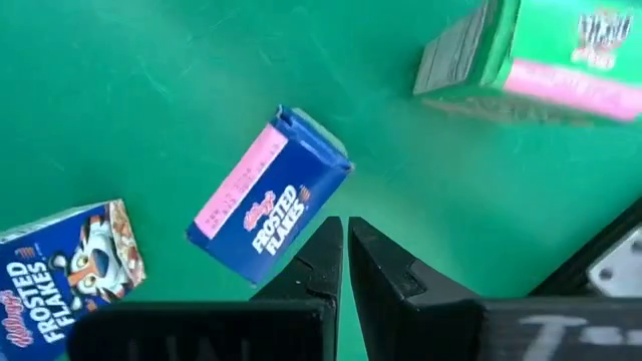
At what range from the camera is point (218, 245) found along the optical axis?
0.462 feet

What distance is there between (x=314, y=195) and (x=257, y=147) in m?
0.031

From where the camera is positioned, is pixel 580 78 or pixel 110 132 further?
pixel 110 132

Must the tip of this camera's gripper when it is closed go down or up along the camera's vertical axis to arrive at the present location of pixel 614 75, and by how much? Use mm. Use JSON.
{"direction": "up", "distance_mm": 56}

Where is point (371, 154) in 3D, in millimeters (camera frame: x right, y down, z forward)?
(39, -19, 245)

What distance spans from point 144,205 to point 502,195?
28.0cm

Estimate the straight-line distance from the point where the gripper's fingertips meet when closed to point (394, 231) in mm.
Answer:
150

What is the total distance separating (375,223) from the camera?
25.1 cm

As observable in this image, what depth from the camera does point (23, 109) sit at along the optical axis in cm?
26.8

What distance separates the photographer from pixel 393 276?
66 millimetres

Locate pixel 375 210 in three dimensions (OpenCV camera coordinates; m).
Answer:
(0.043, 0.023, 0.250)

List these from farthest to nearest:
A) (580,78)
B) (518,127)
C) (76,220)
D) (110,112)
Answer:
(110,112)
(518,127)
(76,220)
(580,78)

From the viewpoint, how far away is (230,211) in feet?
0.457

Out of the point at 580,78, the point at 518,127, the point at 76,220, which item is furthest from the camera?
the point at 518,127

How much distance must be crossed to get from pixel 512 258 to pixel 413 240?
0.244 ft

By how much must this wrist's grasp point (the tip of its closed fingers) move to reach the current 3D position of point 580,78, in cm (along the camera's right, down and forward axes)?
(8.3, -5.5, 0.6)

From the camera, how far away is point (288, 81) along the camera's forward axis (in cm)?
24.3

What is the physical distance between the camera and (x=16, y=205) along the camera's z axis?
27.9 centimetres

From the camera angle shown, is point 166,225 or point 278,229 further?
point 166,225

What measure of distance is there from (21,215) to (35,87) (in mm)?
110

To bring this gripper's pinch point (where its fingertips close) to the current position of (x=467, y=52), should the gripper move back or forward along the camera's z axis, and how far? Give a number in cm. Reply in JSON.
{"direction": "forward", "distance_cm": 2.7}

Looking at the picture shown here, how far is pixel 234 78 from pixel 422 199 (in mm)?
170

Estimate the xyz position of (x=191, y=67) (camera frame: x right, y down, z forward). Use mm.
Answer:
(-98, -86, 247)

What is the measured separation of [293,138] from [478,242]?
184mm

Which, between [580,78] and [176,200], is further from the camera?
[176,200]

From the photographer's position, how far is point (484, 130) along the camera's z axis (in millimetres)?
234

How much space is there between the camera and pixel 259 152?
0.135 metres
